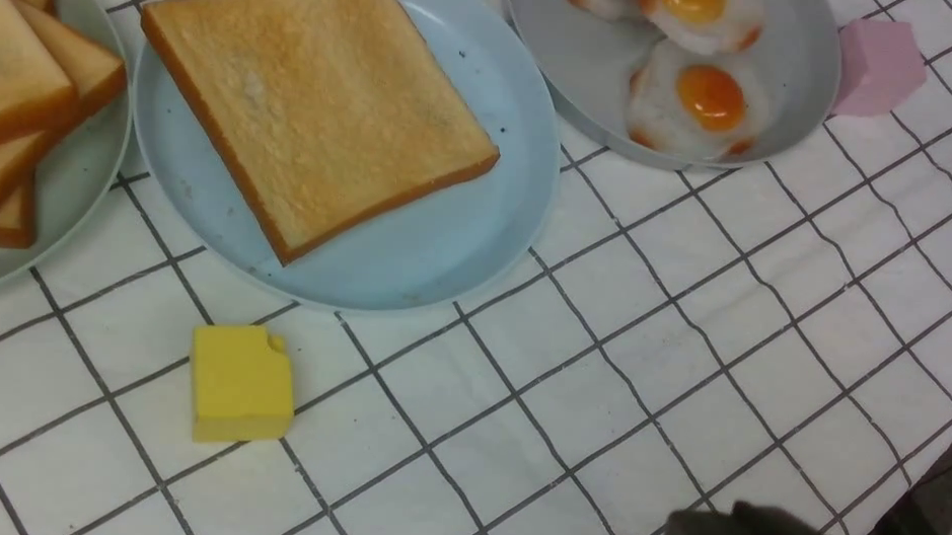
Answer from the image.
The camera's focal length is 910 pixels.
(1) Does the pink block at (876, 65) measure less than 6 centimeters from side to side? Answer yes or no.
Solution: yes
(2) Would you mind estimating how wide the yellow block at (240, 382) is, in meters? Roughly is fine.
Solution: About 0.04 meters.
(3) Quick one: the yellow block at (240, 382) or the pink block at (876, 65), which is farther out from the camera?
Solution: The pink block sits farther back.
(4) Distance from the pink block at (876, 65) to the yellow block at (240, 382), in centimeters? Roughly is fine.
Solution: My estimate is 36 centimeters.
